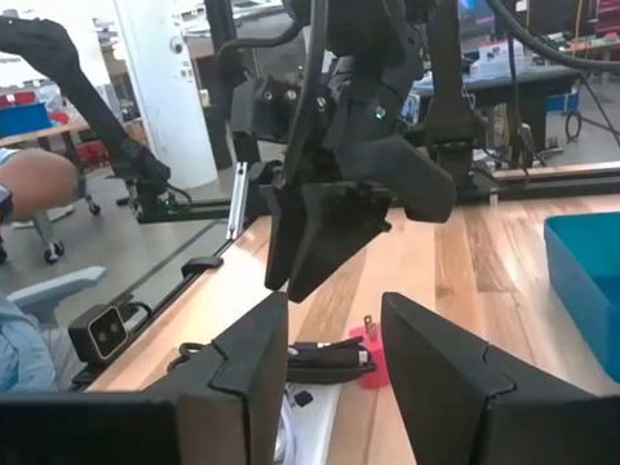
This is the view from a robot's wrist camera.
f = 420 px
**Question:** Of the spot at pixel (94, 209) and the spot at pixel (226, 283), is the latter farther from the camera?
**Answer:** no

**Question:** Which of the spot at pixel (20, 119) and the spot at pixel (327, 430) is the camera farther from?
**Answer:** the spot at pixel (20, 119)

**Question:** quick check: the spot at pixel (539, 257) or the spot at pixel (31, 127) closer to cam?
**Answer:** the spot at pixel (539, 257)

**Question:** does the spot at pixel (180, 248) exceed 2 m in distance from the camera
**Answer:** yes

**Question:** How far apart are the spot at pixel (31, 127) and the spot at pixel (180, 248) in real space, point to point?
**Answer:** 1.51 m

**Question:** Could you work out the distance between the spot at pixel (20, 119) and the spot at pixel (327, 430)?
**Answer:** 3.69 m

